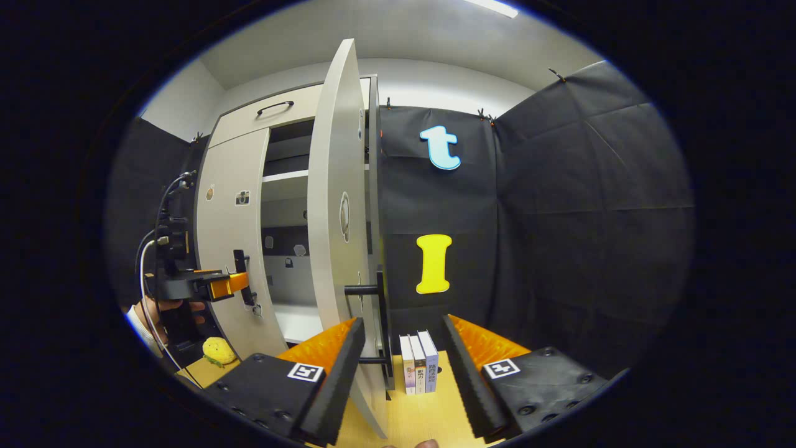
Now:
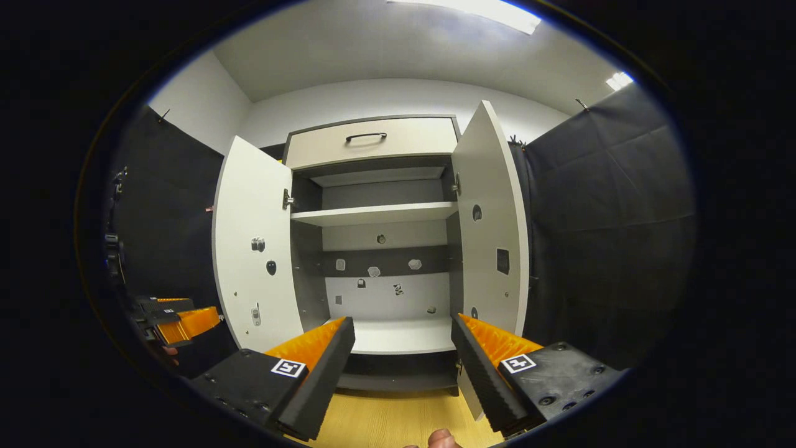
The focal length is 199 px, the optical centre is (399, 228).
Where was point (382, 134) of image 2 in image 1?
[289, 102]
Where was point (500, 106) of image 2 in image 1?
[476, 84]
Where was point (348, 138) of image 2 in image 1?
[259, 111]
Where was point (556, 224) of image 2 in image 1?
[525, 206]
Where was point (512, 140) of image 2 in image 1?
[480, 114]
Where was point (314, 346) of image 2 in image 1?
on the gripper
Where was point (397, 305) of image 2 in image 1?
hidden
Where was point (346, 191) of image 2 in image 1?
[278, 166]
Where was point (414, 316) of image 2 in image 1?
hidden
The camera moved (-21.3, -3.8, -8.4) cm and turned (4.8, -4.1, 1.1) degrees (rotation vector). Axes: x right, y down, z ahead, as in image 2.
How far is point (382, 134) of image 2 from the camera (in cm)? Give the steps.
Match in image 1: (289, 102)
Lens distortion: too large to triangulate
Depth ≈ 47.7 cm
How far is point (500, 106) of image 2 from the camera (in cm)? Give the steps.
Match in image 1: (476, 84)
Lens distortion: too large to triangulate
Depth ≈ 115.1 cm
